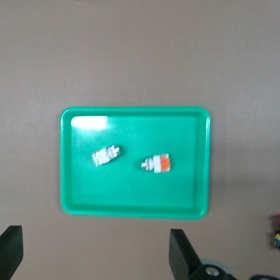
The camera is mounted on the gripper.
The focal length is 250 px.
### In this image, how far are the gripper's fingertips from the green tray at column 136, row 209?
approximately 434 millimeters

